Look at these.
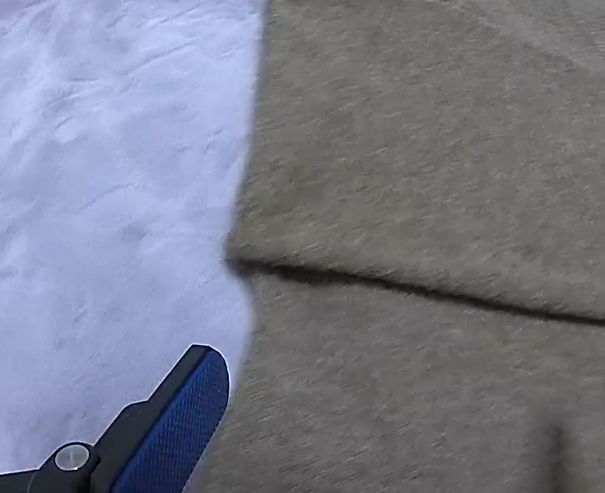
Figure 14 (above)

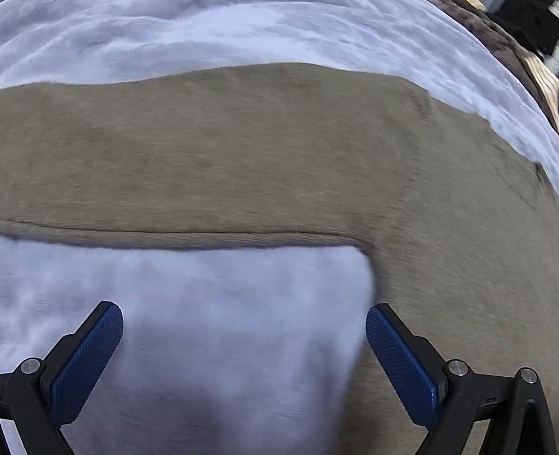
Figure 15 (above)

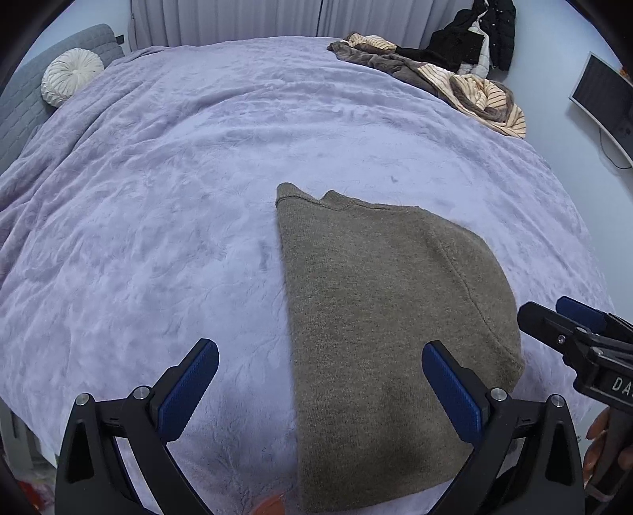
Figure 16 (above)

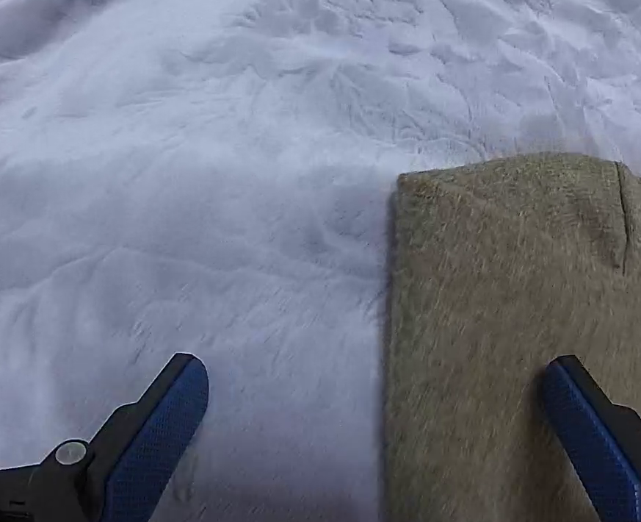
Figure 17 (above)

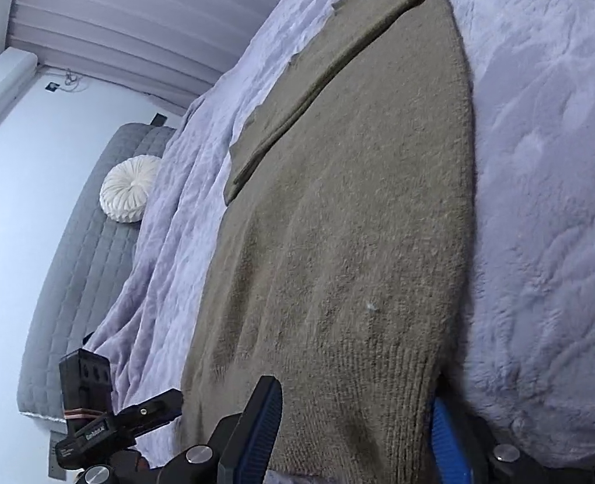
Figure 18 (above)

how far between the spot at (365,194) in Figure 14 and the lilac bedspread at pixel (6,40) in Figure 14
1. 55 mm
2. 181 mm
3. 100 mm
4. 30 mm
2.
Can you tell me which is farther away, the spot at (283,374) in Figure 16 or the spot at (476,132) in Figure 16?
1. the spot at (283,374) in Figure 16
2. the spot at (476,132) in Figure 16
2.
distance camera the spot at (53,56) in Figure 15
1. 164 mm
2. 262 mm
1.
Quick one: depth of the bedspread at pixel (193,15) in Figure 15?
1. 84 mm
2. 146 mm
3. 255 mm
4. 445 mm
3.
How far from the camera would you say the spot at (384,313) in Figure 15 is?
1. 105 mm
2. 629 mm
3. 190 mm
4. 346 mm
1.
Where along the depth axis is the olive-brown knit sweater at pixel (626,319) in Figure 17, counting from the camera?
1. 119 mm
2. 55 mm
1.
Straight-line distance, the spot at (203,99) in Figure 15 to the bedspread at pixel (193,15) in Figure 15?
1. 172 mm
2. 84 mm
1.
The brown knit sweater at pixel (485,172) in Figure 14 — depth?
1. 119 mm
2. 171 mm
2.
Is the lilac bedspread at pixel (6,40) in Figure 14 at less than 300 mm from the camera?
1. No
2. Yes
2.
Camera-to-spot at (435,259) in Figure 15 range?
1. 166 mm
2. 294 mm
1.
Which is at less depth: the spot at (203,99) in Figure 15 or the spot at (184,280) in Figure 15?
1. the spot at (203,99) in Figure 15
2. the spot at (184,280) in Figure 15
2.
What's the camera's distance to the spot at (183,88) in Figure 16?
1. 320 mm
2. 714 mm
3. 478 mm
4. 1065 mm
3.
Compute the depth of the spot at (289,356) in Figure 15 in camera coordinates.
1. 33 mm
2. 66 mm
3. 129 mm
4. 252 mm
3.
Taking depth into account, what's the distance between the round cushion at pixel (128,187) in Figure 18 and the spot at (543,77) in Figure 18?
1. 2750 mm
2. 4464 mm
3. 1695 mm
3.
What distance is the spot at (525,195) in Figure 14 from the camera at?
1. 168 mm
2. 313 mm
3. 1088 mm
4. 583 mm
1.
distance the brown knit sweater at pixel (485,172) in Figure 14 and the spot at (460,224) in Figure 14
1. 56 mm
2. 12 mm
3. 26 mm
3.
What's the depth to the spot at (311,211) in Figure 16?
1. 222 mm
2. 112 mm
1.
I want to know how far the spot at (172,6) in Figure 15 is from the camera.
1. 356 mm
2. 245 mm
2.
